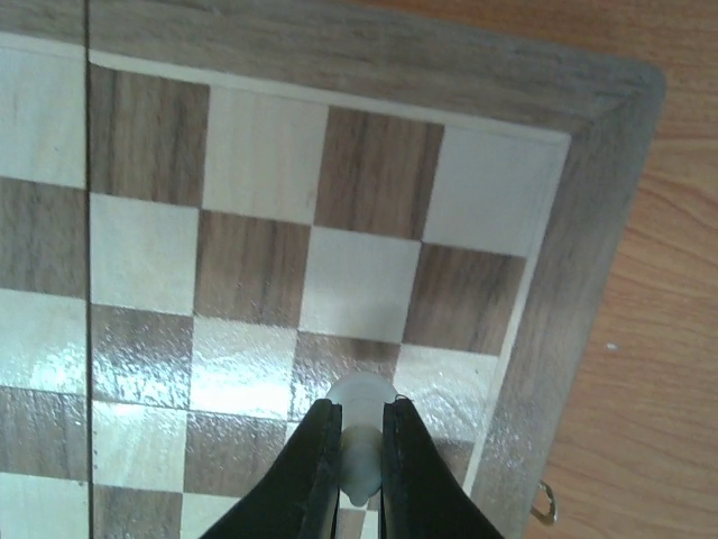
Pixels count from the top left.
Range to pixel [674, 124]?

approx. 14 cm

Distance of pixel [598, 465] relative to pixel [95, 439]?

approx. 18 cm

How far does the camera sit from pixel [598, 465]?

approx. 17 cm

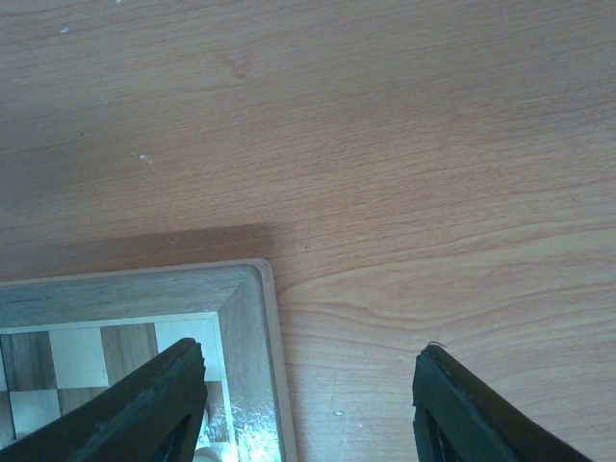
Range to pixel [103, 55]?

approx. 20 cm

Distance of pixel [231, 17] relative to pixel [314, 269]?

approx. 14 cm

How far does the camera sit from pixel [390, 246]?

approx. 19 cm

